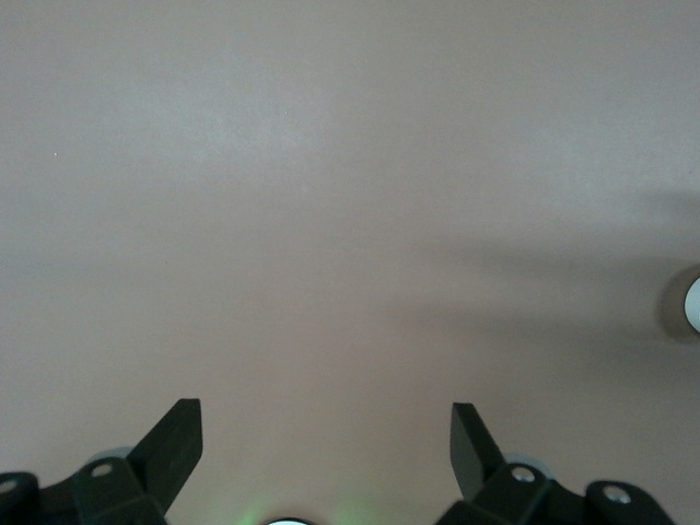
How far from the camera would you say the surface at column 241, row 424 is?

That's 64.5 centimetres.

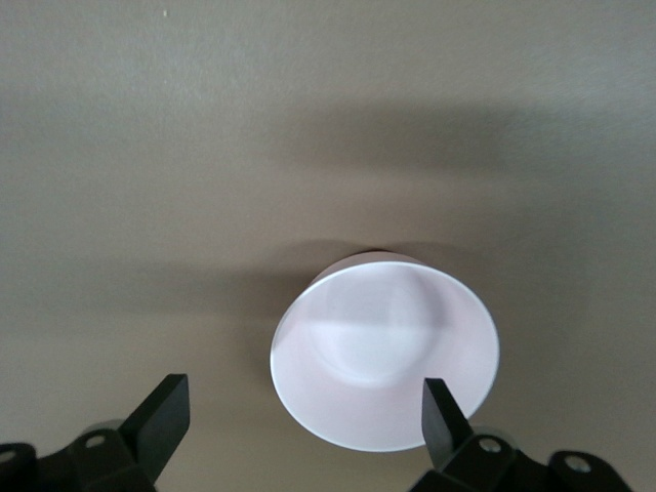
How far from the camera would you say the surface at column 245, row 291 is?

That's 24.0 centimetres.

